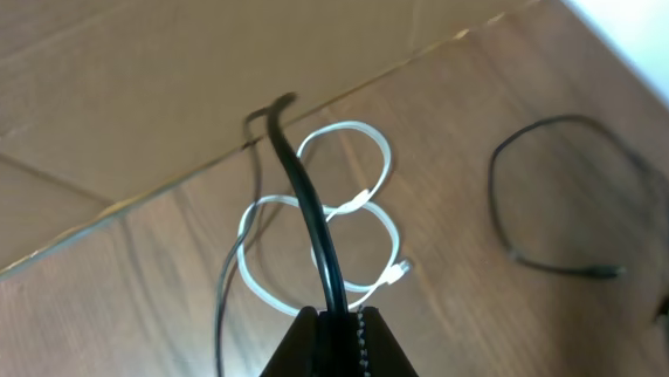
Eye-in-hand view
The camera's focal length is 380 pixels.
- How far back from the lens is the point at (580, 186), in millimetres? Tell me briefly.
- Along the camera's viewing axis, the point at (580, 186) is 411 mm out.
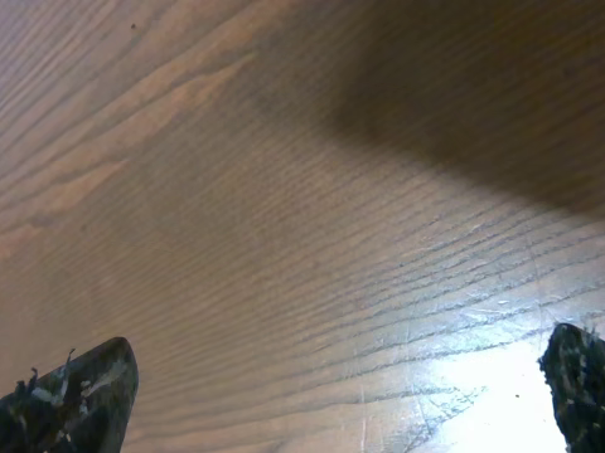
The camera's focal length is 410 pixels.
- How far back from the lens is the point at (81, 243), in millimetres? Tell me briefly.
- Along the camera's viewing axis, the point at (81, 243) is 269 mm out.
